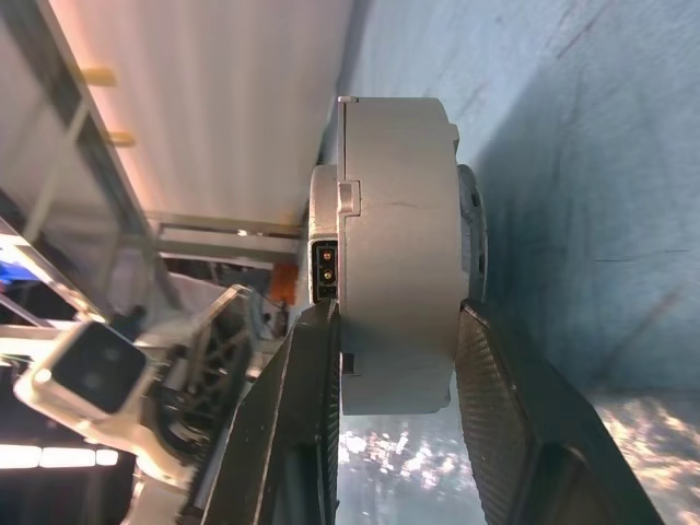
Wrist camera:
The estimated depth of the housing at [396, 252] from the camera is 89 mm.
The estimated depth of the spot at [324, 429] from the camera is 63 mm.
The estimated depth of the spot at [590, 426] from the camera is 62 mm.
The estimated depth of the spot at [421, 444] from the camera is 193 mm.
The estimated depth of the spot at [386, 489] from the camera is 236 mm.
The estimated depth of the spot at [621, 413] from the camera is 89 mm.
